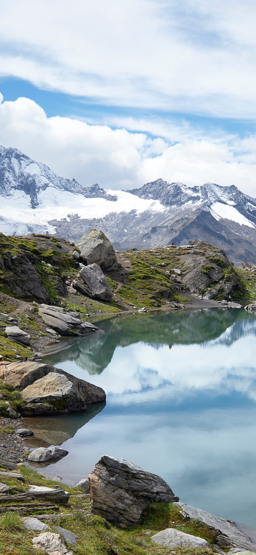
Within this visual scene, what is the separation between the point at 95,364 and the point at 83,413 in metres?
21.9

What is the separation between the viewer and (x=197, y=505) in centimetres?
2114

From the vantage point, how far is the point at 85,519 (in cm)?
1430

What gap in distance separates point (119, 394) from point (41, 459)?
18975 millimetres

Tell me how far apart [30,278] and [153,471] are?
60850 mm

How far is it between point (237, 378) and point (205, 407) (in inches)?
585

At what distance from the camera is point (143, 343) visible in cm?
7344

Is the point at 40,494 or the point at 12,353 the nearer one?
the point at 40,494

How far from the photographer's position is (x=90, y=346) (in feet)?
213

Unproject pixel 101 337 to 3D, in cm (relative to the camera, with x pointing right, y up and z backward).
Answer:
(-516, -1172, -7325)

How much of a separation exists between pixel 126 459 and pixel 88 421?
7.04 m

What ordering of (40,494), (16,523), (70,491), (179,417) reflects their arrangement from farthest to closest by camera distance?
(179,417)
(70,491)
(40,494)
(16,523)

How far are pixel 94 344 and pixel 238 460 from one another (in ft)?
138

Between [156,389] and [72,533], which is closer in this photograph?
[72,533]

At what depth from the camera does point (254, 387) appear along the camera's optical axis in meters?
48.3

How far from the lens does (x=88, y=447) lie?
27672mm

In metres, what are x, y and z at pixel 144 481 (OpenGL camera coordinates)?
(0.74, -9.07, -16.58)

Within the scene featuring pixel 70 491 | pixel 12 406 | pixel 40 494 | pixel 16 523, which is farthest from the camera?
pixel 12 406

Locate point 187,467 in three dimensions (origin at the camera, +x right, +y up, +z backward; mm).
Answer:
(4105, -13152, -25844)

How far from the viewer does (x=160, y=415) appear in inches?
1400

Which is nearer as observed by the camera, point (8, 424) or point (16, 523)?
point (16, 523)

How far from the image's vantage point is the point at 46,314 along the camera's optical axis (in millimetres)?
67375

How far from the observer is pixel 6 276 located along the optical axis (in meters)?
75.1
